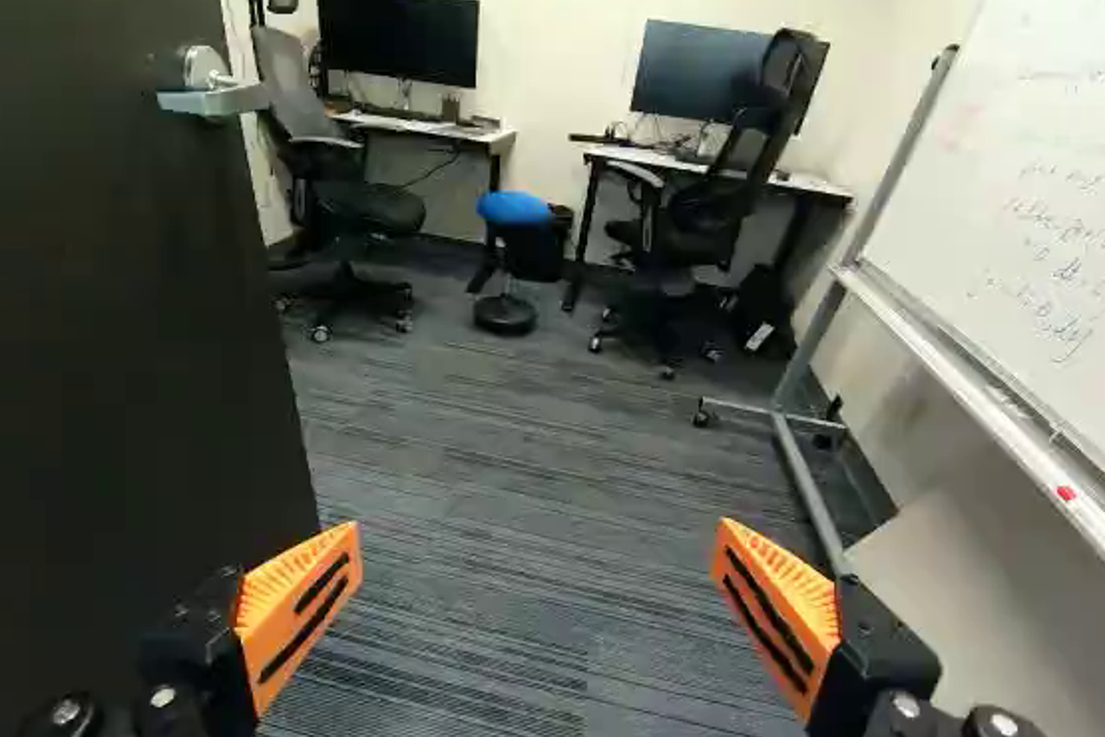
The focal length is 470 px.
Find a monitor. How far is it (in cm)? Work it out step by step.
Position in the image: (399, 34)
Edge pixels: (320, 24), (476, 44)
Apparent size = √((476 - 320)² + (44 - 24)²) = 157 px
True size ≈ 79.1 cm
Depth = focal length × true size / apparent size = 470 × 79.1 / 157 = 236.8 cm
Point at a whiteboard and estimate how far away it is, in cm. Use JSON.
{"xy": [1010, 230], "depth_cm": 89.3}
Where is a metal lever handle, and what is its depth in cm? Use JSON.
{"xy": [214, 94], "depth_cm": 48.3}
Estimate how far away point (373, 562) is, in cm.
121.2
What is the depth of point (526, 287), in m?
2.80
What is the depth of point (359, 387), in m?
1.81
